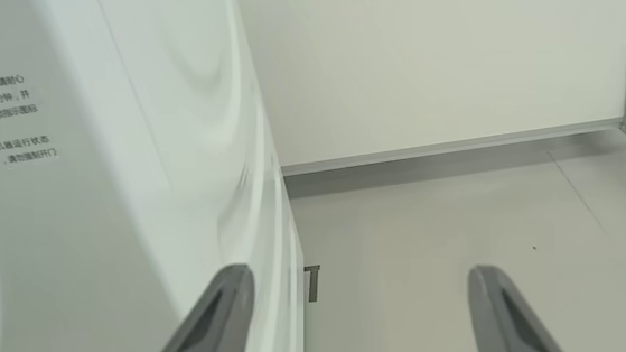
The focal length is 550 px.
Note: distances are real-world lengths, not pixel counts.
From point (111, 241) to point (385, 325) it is 49.8 cm.
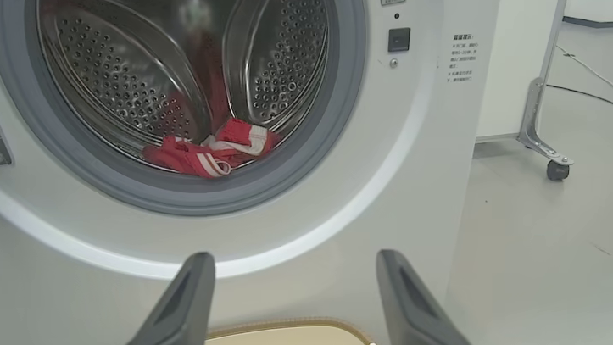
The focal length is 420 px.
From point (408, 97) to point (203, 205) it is 25.0 cm.
